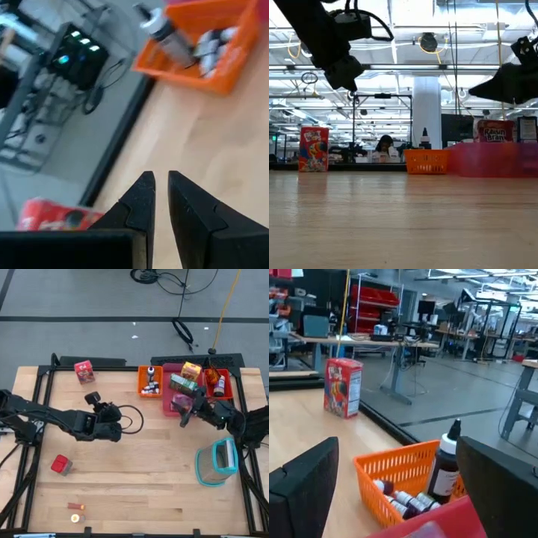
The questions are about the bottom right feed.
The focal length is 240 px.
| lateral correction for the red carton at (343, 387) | left |
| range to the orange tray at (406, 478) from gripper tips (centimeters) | 25.5 |
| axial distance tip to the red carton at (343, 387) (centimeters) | 39.4 |
